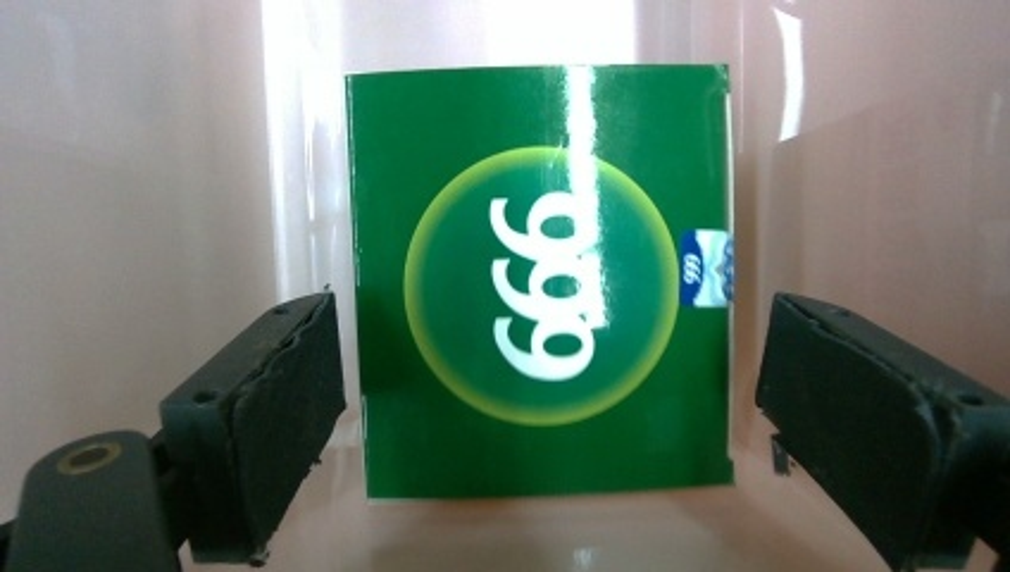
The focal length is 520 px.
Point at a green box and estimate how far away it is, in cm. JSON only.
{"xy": [541, 172], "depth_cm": 9.8}
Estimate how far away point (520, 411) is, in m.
0.10
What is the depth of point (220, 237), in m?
0.19
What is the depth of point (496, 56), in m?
0.19
